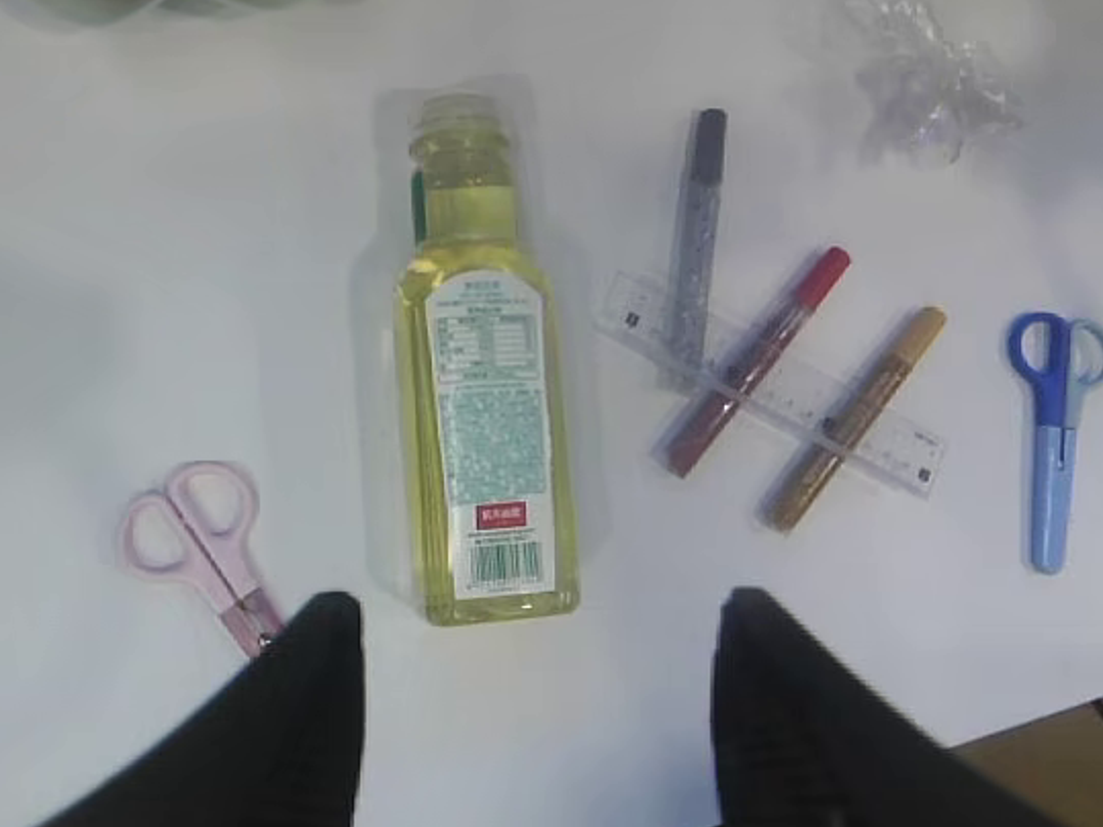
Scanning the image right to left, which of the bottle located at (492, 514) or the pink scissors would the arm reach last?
The pink scissors.
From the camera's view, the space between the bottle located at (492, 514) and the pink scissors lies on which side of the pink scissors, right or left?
Right.
